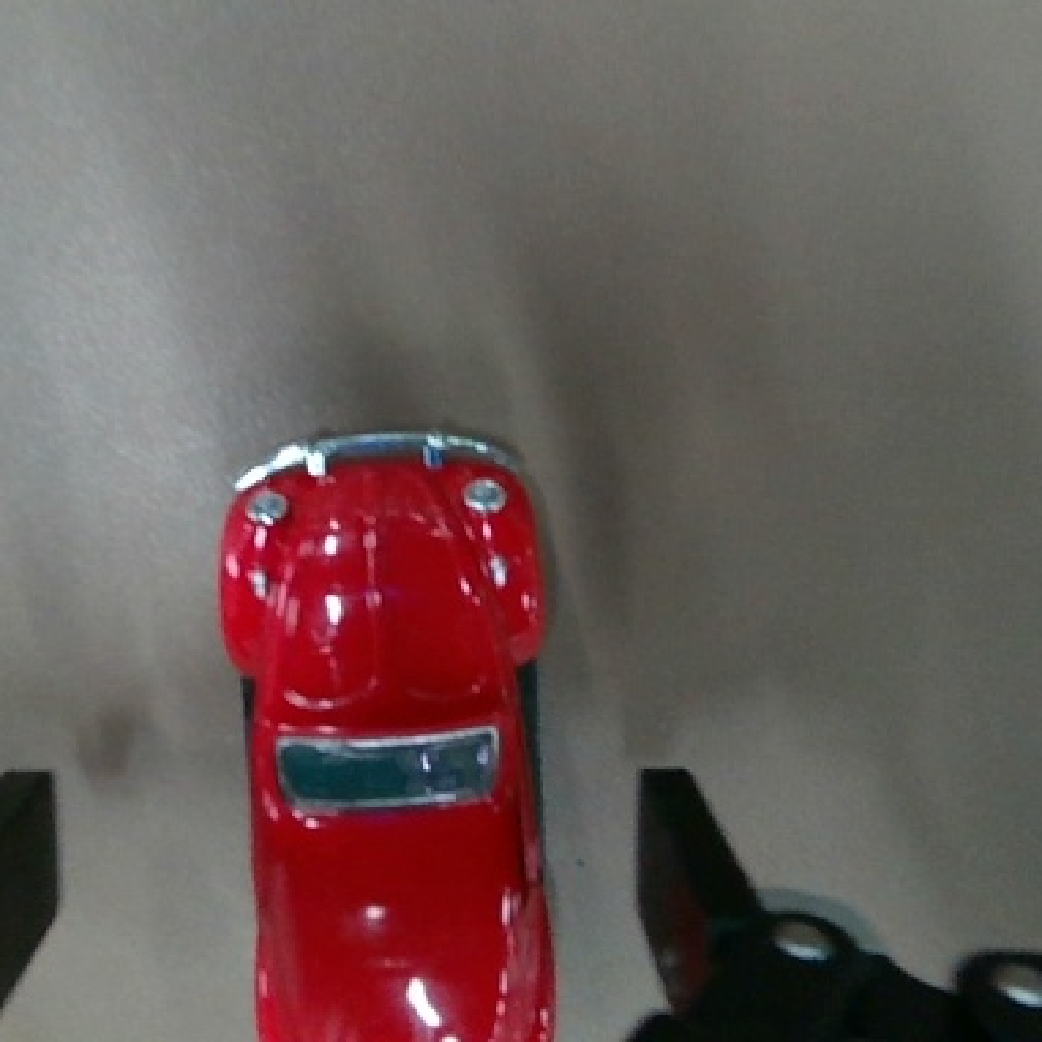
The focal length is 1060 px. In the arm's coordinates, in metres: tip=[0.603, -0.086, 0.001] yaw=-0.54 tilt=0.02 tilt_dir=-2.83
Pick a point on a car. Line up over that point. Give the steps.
Car: at (380, 552)
Where the gripper would land: (348, 798)
Offset right in the picture ≈ 0.008 m
Offset up in the picture ≈ 0.047 m
Picture right, in the arm's axes = (cos(yaw), sin(yaw)) = (cos(-0.54), sin(-0.54)) = (0.858, -0.514)
Picture up, in the arm's axes = (-sin(yaw), cos(yaw)) = (0.514, 0.858)
Move = offset right * picture right + offset up * picture up = 0.008 * (0.858, -0.514) + 0.047 * (0.514, 0.858) = (0.031, 0.036) m
Target = tip + move = (0.603, -0.086) + (0.031, 0.036) = (0.634, -0.050) m
Length of the move = sqrt(0.031^2 + 0.036^2) = 0.048 m
Lined up already (within 0.02 m)? 0.048 >= 0.02, so no
